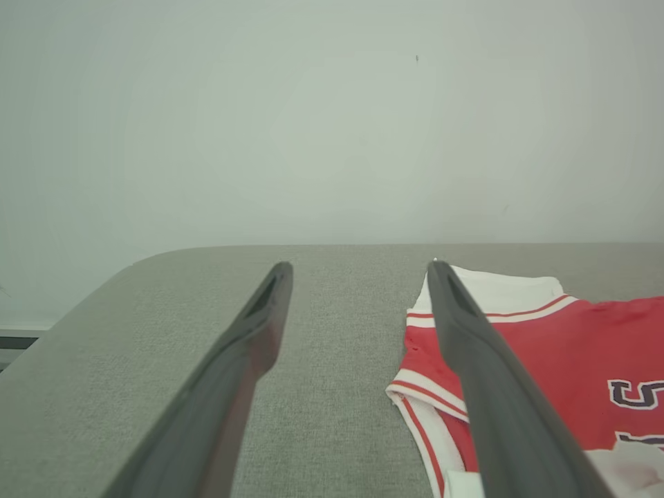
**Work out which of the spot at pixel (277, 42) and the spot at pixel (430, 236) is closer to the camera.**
The spot at pixel (277, 42), by the look of it.

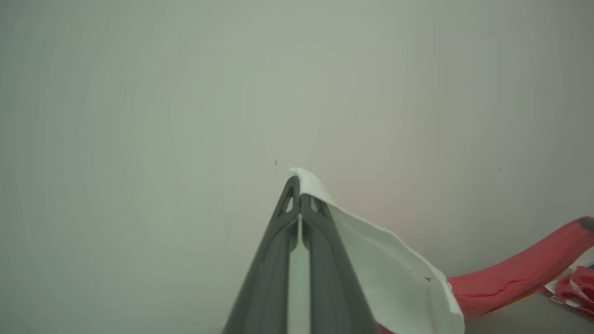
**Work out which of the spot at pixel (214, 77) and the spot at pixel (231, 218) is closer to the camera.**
The spot at pixel (214, 77), by the look of it.

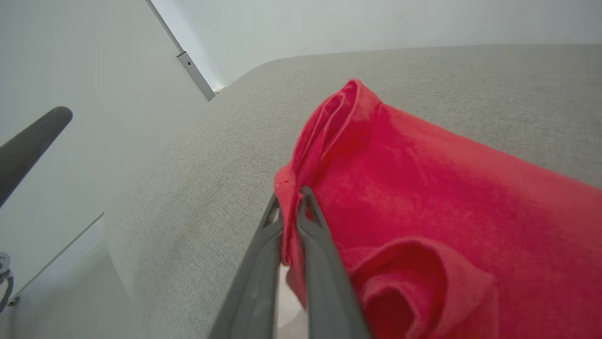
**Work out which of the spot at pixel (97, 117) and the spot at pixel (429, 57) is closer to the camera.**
The spot at pixel (429, 57), by the look of it.

